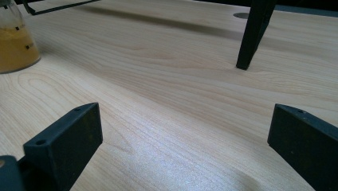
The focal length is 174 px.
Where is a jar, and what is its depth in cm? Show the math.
Location: (13, 44)
Edge pixels: (20, 12), (20, 69)
Size in the image = 69 - 12 = 57 px
Real size ≈ 8.7 cm
Depth = focal length · real size / size in the image = 174 · 8.7 / 57 = 26.6 cm
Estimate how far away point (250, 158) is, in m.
0.153
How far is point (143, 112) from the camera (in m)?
0.197
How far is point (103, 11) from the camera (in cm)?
54.4
